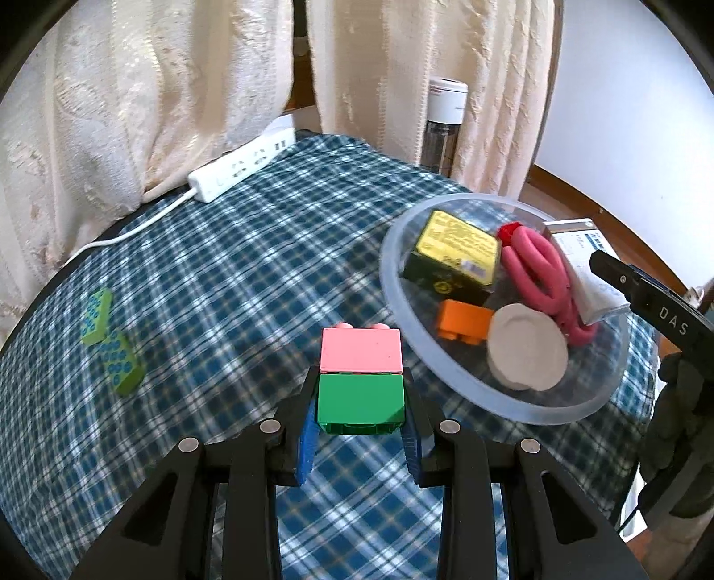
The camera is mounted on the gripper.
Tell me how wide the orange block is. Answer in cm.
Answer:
2.3 cm
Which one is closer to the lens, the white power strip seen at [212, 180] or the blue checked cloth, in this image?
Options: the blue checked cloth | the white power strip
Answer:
the blue checked cloth
